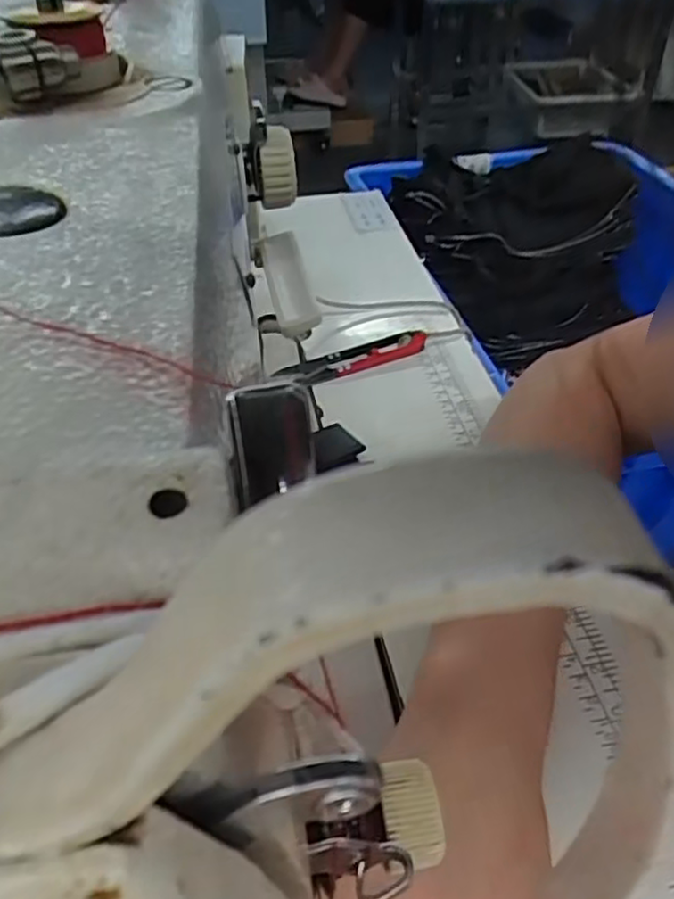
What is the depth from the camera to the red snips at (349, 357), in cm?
44.9
